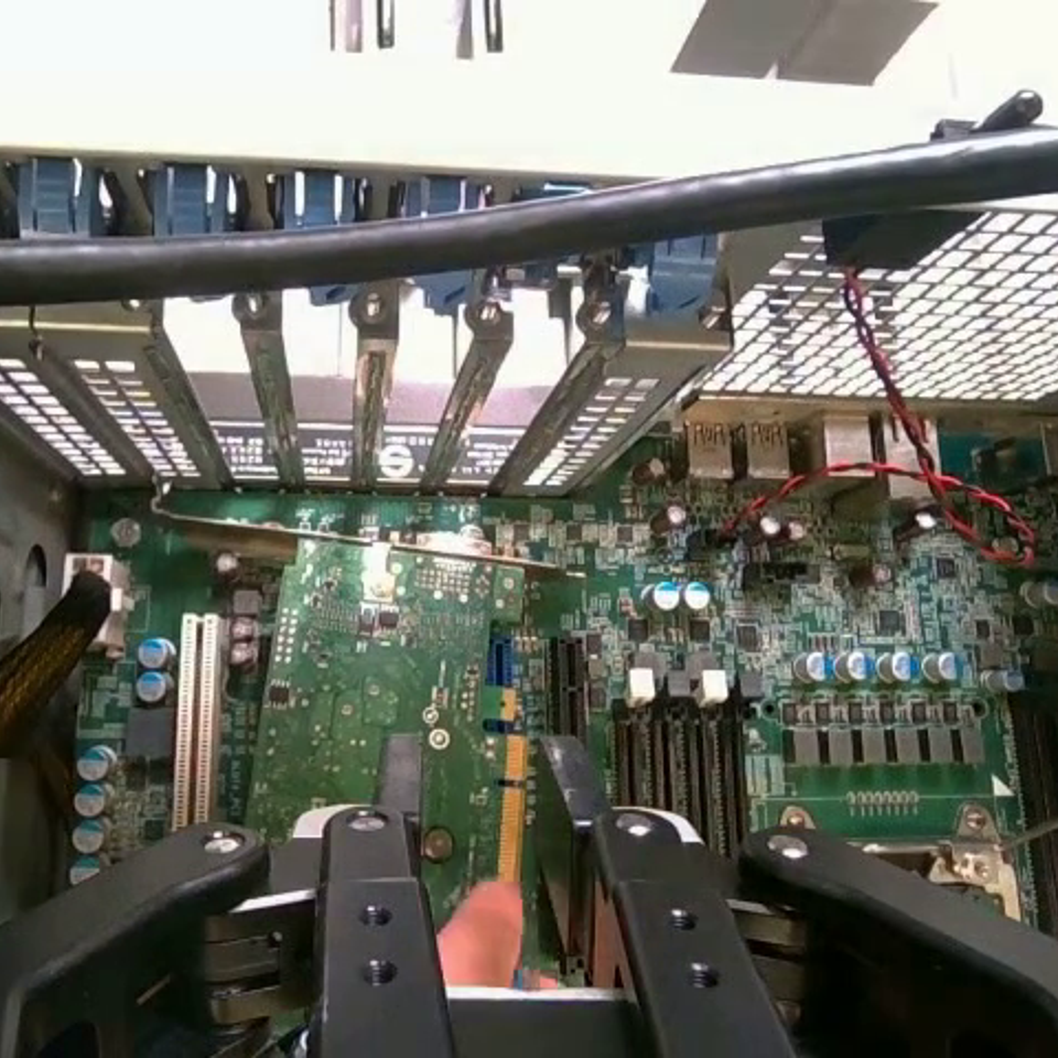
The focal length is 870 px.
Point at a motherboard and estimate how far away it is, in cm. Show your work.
Position in the image: (810, 666)
Edges: (84, 680), (1013, 720)
Span in the image = sqrt((1013 - 84)**2 + (720 - 680)**2) = 930 px
True span ~ 27.4 cm
Depth = focal length * true span / span in the image = 870 * 27.4 / 930 = 25.6 cm
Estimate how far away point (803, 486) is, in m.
0.252
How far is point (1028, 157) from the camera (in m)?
0.107
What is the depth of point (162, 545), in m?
0.250
